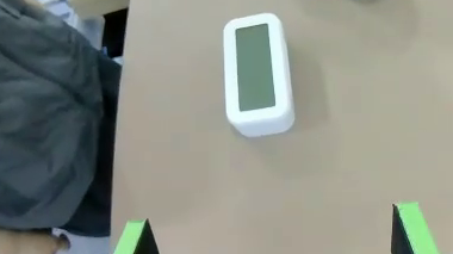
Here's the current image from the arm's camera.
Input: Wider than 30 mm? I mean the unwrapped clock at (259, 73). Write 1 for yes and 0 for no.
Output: 1
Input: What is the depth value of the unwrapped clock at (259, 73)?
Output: 478 mm
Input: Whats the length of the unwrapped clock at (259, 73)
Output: 141 mm
